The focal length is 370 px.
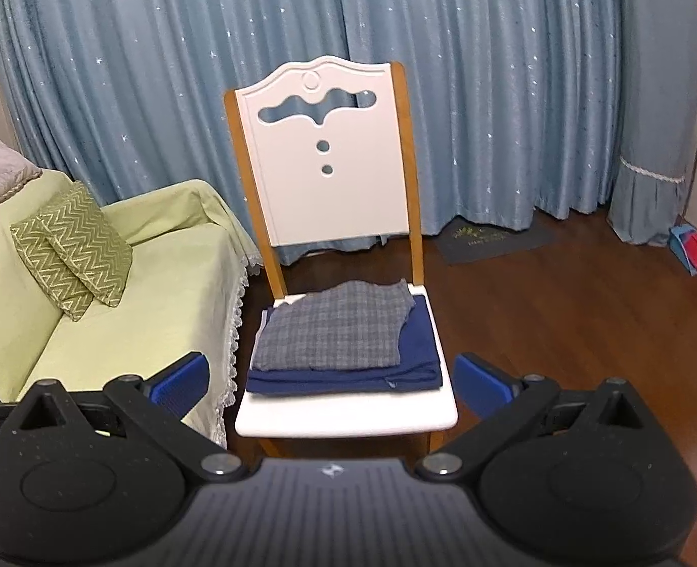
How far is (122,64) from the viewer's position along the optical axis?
3.621 feet

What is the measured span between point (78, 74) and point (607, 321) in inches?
90.90

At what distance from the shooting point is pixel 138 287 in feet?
3.552

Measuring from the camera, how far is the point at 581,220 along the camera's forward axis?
5.712ft

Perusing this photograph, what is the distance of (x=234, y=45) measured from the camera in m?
1.125

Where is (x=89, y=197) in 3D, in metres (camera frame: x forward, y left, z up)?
(1.075, 0.907, 0.290)

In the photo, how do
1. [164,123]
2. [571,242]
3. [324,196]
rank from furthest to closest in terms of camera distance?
[571,242] > [164,123] > [324,196]

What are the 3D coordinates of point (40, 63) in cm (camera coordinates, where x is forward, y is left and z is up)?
(91.7, 121.7, 85.6)

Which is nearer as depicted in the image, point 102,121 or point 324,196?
point 324,196

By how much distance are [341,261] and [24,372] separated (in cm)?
138.6

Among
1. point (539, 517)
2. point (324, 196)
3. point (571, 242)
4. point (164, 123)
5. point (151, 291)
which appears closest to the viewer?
point (539, 517)

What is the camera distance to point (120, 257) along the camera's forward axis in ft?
3.704

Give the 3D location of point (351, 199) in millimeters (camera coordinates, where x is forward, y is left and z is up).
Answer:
(810, -8, 182)

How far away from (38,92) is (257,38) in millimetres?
938

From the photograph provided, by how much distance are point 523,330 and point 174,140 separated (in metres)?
1.538

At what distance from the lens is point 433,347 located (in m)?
0.664

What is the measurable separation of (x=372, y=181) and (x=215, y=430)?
0.720 meters

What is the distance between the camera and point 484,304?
142.3 cm

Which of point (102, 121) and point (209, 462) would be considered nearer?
point (209, 462)

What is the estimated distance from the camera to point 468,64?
1.308 meters

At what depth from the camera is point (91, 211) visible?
3.447ft

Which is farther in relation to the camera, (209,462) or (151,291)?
(151,291)

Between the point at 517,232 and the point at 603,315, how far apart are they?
2.139 ft
